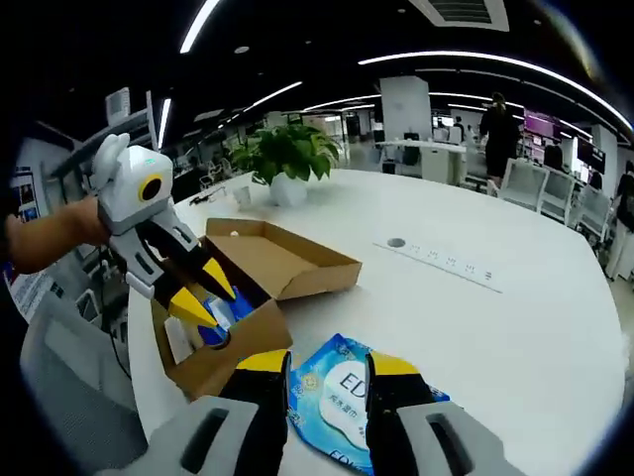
**Question:** does the spot at x=393, y=376 sit further than 20 cm away from the lens
Answer yes or no.
**Answer:** no

**Question:** does the spot at x=322, y=194 sit further than 200 cm away from the lens
Answer yes or no.
**Answer:** no

**Question:** does the spot at x=207, y=197 sit further than 200 cm away from the lens
Answer yes or no.
**Answer:** no

**Question:** does the spot at x=290, y=192 sit further than 40 cm away from the lens
Answer yes or no.
**Answer:** yes

**Question:** does the spot at x=210, y=267 sit further than 40 cm away from the lens
Answer yes or no.
**Answer:** no

**Question:** does the spot at x=262, y=293 sit further than 16 cm away from the lens
Answer yes or no.
**Answer:** yes

**Question:** Find the distance between the spot at x=449, y=237 and the camera.
**Answer:** 43.7 cm

**Question:** Tell me how far it is between the spot at x=290, y=192 and the spot at x=322, y=194.
**Answer:** 14.2 cm

